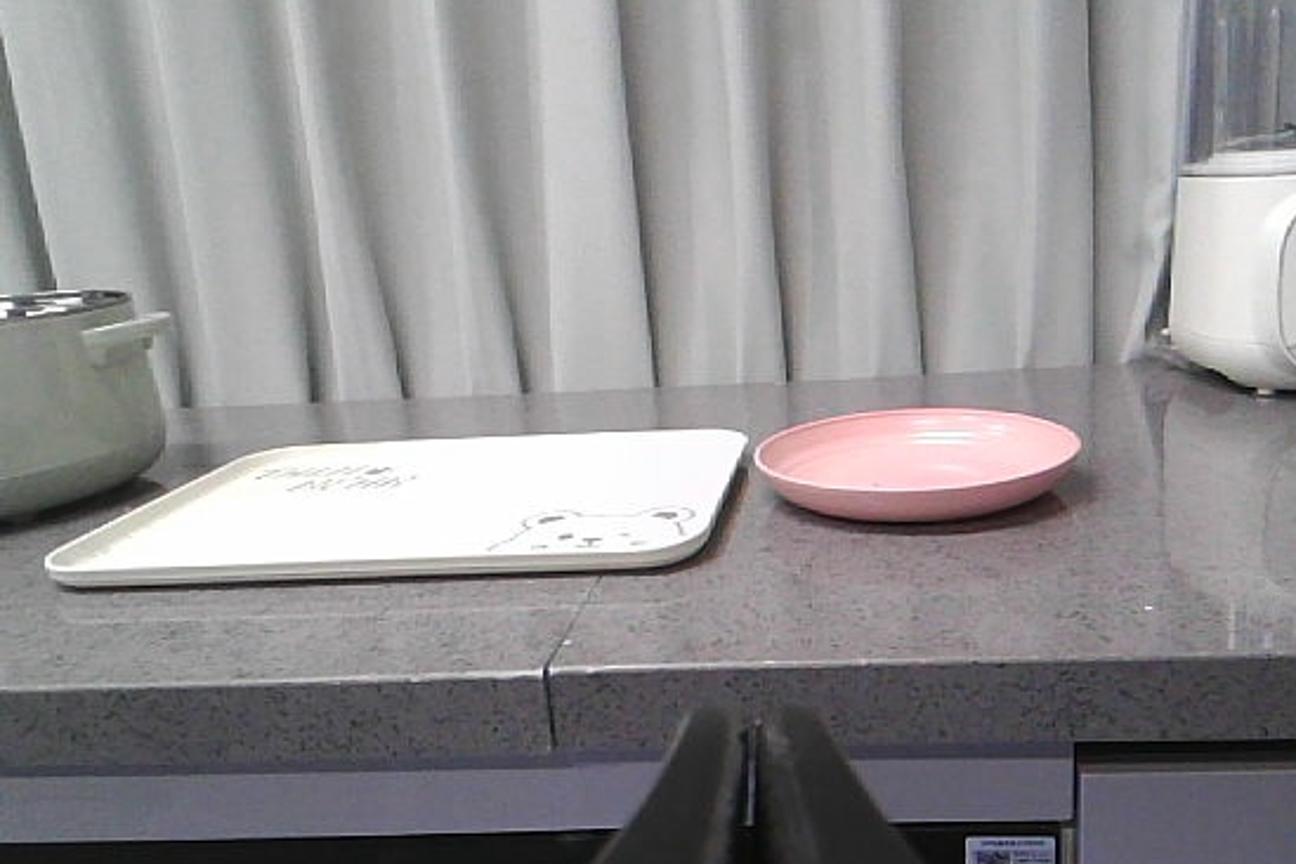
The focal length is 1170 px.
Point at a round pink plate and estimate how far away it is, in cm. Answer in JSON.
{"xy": [900, 466], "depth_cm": 76.3}
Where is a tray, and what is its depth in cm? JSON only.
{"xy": [579, 501], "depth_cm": 74.2}
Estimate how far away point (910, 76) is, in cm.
103.9
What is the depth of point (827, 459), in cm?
78.4
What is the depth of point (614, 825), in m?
0.546
